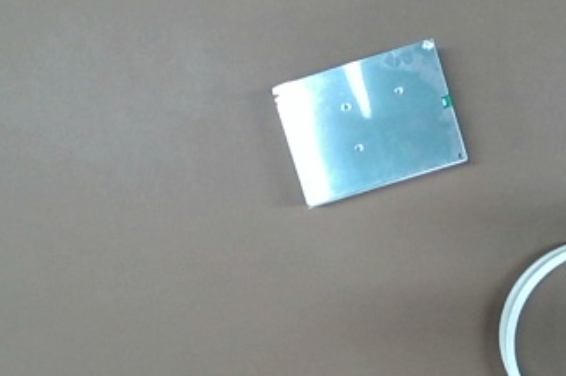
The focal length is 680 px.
Q1. Depth of the silver plate near (371, 122) from the viewer?
A1. Estimated at 528 mm.

Q2. Looking at the silver plate near (371, 122), how wide is it?
A2. Just about 129 mm.

